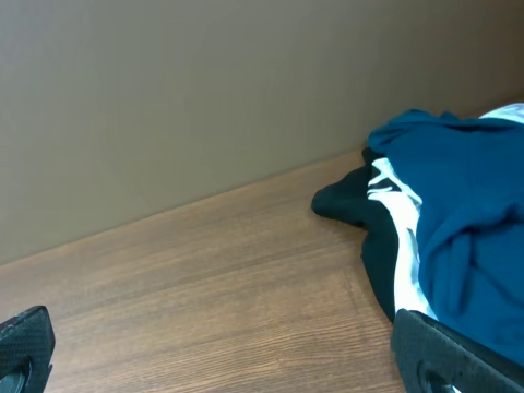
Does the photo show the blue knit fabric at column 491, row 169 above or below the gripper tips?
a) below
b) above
b)
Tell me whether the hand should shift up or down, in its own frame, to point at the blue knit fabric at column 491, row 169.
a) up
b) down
b)
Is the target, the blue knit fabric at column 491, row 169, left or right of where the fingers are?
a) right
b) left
a)
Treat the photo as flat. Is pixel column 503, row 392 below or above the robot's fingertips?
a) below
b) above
a)
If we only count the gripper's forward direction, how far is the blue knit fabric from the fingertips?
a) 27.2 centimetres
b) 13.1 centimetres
a)
